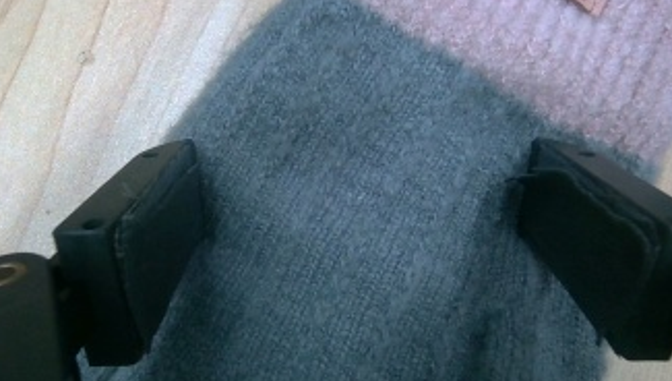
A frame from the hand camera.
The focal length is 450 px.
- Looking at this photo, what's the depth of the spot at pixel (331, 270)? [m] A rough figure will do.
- 0.09 metres.
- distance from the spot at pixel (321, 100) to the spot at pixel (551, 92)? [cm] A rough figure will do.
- 5 centimetres.
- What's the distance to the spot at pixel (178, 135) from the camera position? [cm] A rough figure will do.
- 10 centimetres.
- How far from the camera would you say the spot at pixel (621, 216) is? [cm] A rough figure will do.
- 7 centimetres.
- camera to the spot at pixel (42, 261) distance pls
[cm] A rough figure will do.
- 6 centimetres.
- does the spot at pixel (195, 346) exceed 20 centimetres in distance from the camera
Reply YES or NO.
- NO.
